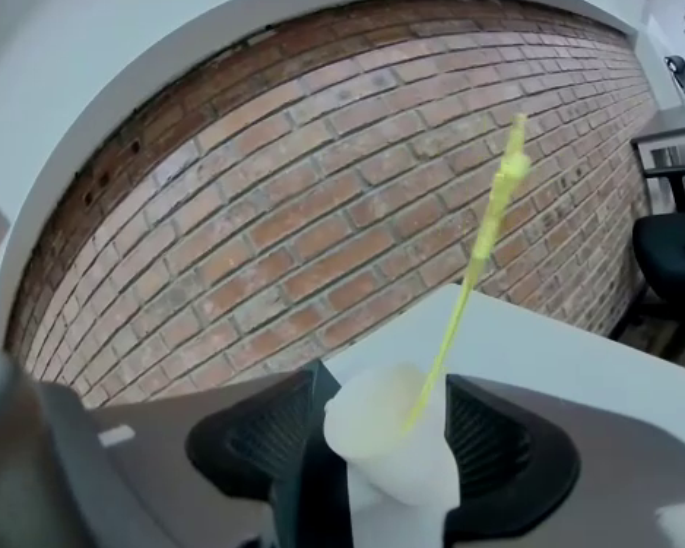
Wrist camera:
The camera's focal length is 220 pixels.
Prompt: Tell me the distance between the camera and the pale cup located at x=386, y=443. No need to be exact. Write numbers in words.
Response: Eleven centimetres

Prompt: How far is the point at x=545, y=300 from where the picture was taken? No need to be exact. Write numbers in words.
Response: Forty-six centimetres

